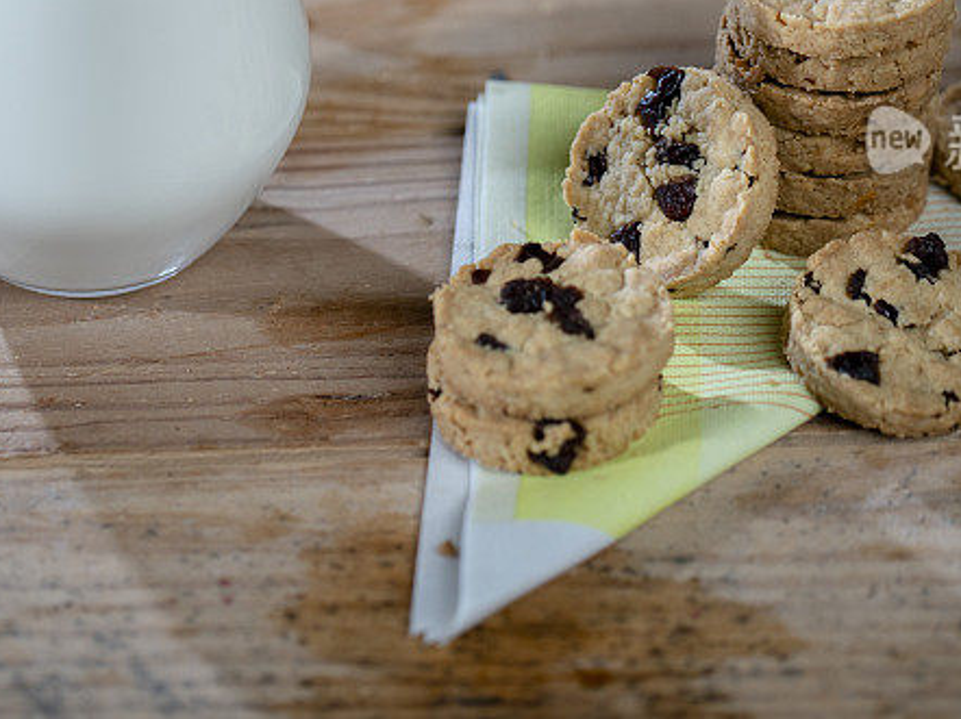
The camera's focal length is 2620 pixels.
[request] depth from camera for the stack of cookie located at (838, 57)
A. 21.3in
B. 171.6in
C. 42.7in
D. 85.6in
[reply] A. 21.3in
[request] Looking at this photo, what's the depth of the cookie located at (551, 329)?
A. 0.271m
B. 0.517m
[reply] B. 0.517m
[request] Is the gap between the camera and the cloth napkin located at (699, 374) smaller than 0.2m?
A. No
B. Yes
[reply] A. No
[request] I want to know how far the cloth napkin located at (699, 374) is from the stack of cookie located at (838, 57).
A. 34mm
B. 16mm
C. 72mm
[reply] C. 72mm
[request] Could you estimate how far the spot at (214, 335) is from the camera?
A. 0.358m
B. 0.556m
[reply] B. 0.556m
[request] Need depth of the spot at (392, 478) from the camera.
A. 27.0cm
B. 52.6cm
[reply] B. 52.6cm
